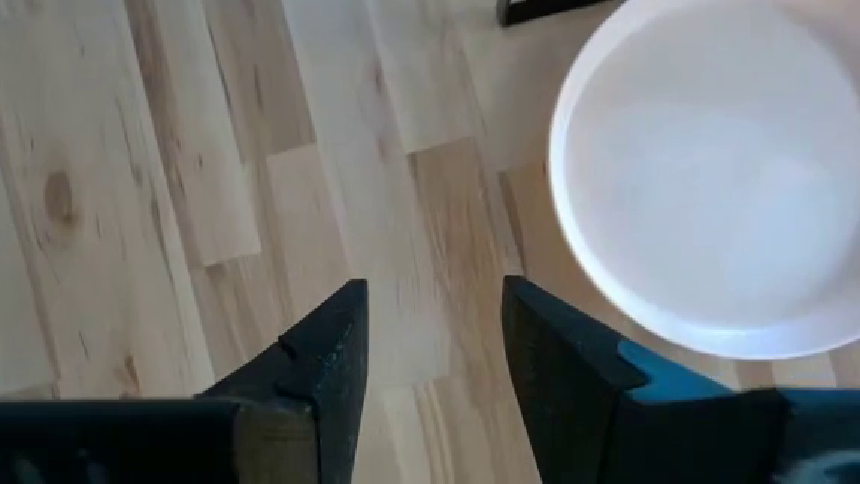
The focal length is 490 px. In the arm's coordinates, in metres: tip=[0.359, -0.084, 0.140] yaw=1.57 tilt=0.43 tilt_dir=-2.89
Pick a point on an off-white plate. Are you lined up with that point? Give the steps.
Off-white plate: at (718, 156)
Where the gripper would land: (442, 265)
Offset right in the picture ≈ 0.138 m
Offset up in the picture ≈ 0.056 m
Picture right, in the arm's axes = (cos(yaw), sin(yaw)) = (cos(1.57), sin(1.57)) = (0.001, 1.000)
Picture up, in the arm's axes = (-sin(yaw), cos(yaw)) = (-1.000, 0.001)
Move = offset right × picture right + offset up × picture up = 0.138 × (0.001, 1.000) + 0.056 × (-1.000, 0.001) = (-0.056, 0.138) m
New position = tip + move = (0.359, -0.084) + (-0.056, 0.138) = (0.303, 0.054) m
Distance to move = √((-0.056)² + 0.138²) = 0.149 m
Lined up (within 0.02 m)? 0.149 ≥ 0.02, so no
